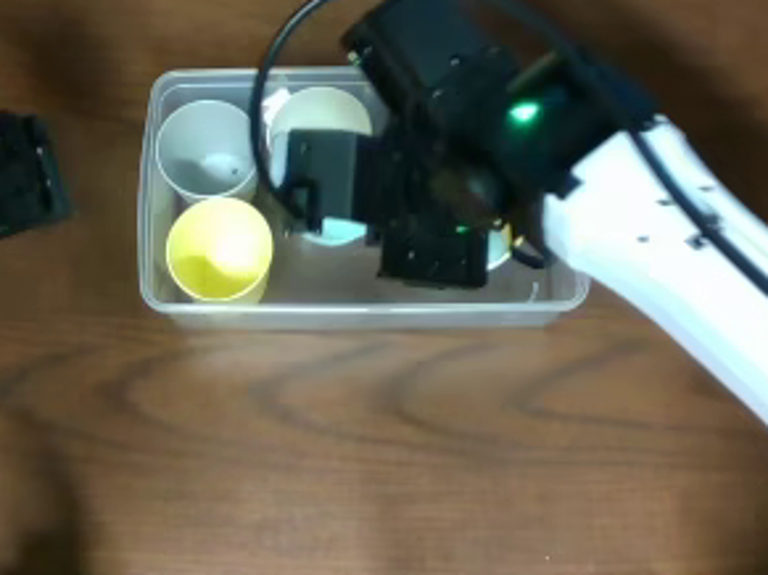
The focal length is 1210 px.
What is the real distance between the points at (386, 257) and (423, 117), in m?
0.108
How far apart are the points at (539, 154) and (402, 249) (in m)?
0.184
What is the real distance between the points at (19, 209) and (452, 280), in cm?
24.9
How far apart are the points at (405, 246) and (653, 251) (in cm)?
21.9
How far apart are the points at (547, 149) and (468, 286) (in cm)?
19.1
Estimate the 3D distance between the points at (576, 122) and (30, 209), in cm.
32.3
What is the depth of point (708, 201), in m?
0.492
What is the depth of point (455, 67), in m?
0.582
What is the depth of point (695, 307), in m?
0.477
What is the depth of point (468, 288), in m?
0.693
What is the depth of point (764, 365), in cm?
45.9
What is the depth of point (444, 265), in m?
0.690
